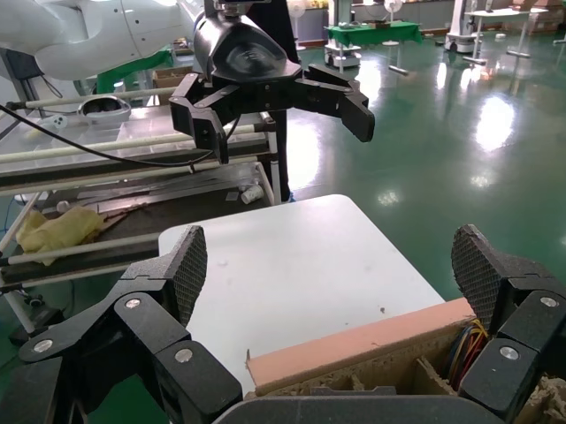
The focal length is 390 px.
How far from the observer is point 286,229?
3.550 feet

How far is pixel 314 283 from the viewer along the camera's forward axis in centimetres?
89.4

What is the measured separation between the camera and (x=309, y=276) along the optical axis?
0.915m

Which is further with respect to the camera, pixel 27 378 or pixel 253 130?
pixel 253 130

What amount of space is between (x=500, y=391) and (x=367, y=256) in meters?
0.916

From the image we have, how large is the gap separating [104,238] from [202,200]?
425 millimetres

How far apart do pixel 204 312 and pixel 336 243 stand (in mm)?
381

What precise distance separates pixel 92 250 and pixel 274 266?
81.4 cm

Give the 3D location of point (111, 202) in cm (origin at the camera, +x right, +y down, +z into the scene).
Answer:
(-75.2, -4.1, 173.6)

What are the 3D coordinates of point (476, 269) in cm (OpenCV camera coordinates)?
(6.4, 1.9, 12.4)

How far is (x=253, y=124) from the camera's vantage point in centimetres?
136.6

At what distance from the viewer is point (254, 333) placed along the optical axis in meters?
0.782

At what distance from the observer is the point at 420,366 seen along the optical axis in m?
0.412

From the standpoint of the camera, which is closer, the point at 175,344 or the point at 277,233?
the point at 175,344

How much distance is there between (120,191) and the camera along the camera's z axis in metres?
1.823

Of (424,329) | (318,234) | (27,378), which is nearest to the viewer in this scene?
(27,378)

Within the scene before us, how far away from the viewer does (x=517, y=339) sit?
3.25 inches

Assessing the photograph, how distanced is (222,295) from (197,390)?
0.826 meters

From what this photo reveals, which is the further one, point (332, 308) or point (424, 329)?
point (332, 308)

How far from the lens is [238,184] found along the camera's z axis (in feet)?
6.039

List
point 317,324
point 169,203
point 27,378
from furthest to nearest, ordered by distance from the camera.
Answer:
1. point 169,203
2. point 317,324
3. point 27,378

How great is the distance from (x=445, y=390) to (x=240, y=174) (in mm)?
1625

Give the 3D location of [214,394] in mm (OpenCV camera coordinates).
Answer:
(-13, 35, 73)
